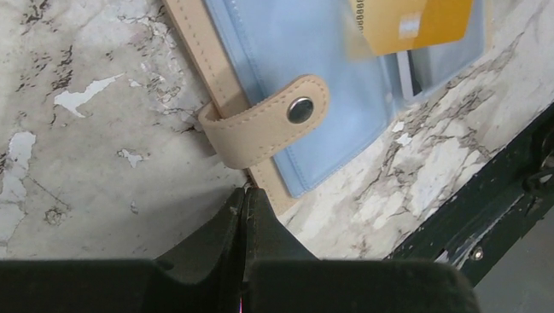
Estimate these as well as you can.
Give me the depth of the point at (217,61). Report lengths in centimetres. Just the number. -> 12.3
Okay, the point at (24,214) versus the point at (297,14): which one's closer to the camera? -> point at (24,214)
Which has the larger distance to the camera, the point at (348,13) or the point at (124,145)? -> point at (348,13)
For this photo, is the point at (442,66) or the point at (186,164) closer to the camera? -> point at (186,164)
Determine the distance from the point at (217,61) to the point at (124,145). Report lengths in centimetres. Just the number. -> 4.2
